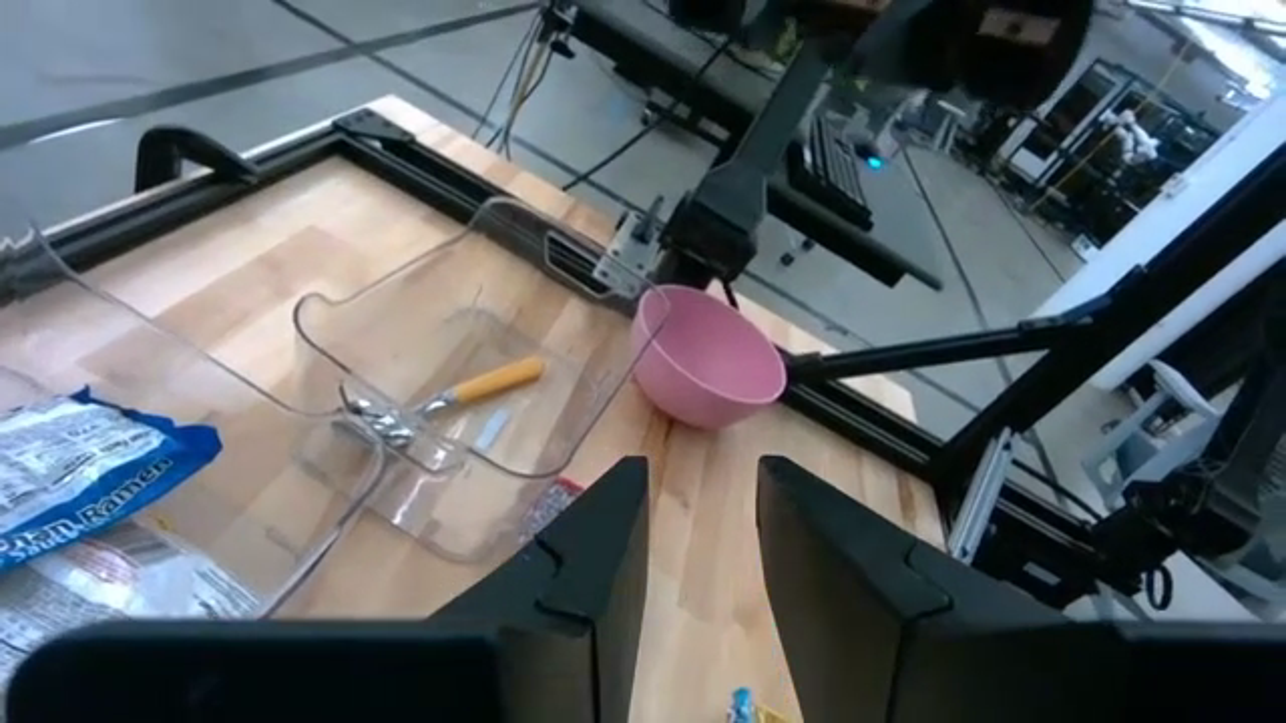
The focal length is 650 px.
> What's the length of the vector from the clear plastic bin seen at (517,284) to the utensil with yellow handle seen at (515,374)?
13.3cm
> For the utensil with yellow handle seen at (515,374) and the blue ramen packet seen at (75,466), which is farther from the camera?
the utensil with yellow handle
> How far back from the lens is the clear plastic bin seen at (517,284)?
62.7cm
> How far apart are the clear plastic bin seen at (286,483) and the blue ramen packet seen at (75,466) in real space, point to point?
11.3cm
